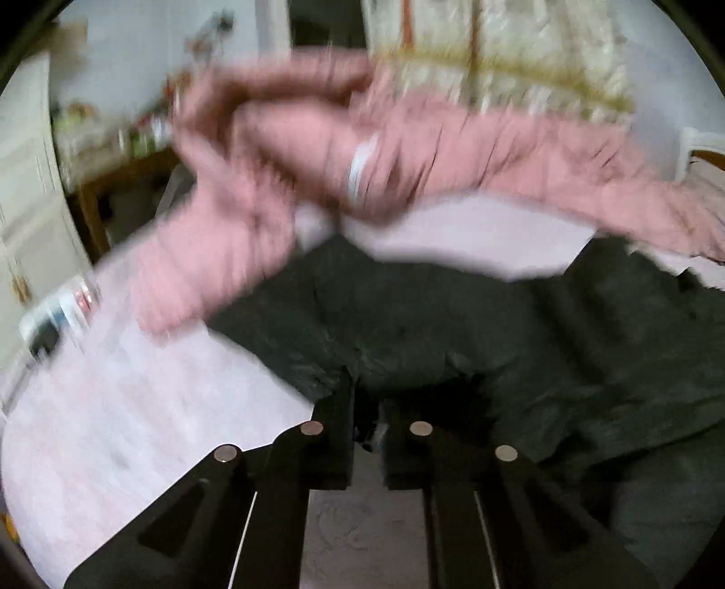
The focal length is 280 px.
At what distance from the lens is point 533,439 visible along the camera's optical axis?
0.106 m

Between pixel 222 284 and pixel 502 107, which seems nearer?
pixel 222 284

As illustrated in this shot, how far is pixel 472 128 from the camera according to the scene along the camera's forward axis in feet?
1.336

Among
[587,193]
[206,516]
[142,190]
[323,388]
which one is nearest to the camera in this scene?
[206,516]

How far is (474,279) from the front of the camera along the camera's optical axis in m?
0.193

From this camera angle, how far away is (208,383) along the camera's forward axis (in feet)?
0.561

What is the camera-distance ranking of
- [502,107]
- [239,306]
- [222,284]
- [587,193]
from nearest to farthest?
[239,306]
[222,284]
[587,193]
[502,107]

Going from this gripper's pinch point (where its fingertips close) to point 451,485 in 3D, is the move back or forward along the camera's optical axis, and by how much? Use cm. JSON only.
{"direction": "back", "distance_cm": 7.6}

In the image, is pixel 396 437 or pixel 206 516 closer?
pixel 206 516

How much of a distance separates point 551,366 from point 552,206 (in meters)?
0.401

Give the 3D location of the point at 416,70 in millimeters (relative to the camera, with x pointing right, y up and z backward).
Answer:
(206, 850, -741)

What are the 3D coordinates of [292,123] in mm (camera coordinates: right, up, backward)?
(-82, 214, -275)

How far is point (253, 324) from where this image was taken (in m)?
0.175

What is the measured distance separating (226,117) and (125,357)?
31.4cm

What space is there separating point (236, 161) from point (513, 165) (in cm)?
48.3

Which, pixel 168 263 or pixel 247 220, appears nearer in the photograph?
pixel 168 263

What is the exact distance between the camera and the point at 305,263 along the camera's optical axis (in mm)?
225

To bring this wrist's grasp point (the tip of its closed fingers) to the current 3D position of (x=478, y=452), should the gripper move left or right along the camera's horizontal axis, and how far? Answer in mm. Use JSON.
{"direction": "right", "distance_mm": 35}

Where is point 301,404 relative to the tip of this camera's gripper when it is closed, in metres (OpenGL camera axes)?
(-0.036, -0.028, -0.029)

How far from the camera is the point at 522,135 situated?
1.375 feet

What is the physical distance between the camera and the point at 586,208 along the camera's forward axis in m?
0.351

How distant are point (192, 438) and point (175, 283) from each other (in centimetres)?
15.7

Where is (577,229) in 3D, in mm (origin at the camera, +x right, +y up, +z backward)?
(352, 119, -339)

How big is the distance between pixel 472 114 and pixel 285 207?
1.405 feet

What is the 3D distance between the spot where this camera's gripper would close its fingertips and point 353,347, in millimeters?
26

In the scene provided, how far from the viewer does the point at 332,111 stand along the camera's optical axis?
0.276 m

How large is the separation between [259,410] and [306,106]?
32.9 cm
